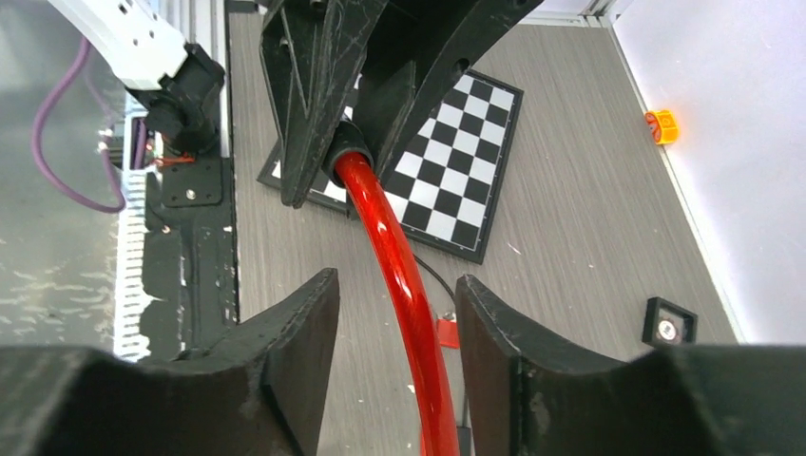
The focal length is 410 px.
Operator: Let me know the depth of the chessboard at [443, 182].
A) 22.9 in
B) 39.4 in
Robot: A) 22.9 in
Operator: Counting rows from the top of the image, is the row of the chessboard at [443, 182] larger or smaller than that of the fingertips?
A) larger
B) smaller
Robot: B) smaller
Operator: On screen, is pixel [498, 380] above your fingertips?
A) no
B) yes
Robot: A) no
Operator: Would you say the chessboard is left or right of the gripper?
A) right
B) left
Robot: A) right
